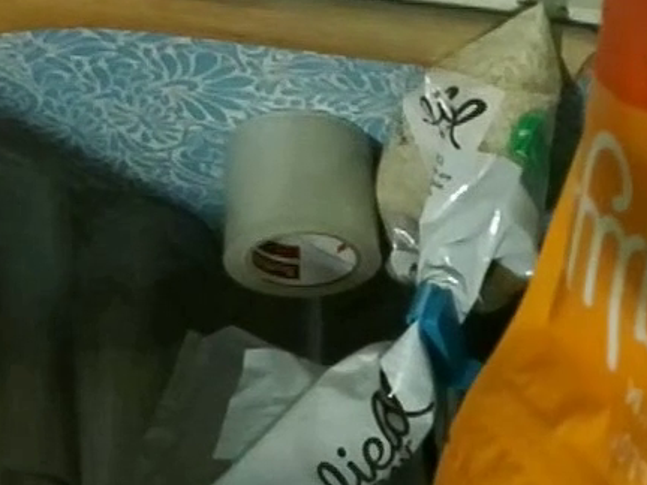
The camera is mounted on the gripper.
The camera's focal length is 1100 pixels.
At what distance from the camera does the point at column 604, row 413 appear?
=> Roughly 17.8 cm.
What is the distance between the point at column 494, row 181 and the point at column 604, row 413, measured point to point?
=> ~19.6 cm
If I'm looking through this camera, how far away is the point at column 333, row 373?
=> The camera is 37.8 cm from the point at column 333, row 373.
